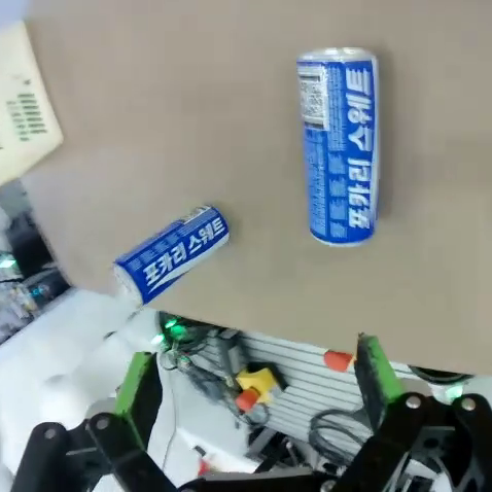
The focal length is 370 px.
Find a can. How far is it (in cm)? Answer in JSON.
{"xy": [338, 77], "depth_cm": 20.3}
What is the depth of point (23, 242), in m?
2.420
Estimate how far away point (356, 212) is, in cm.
25.2
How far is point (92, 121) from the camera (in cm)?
47.4
